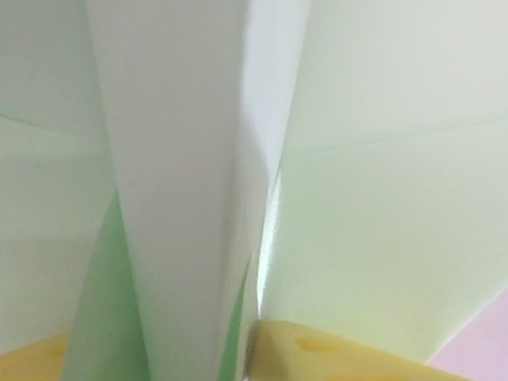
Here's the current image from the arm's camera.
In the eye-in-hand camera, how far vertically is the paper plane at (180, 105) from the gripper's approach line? up by 0.044 metres
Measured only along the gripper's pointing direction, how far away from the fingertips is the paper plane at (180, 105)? 0.006 metres
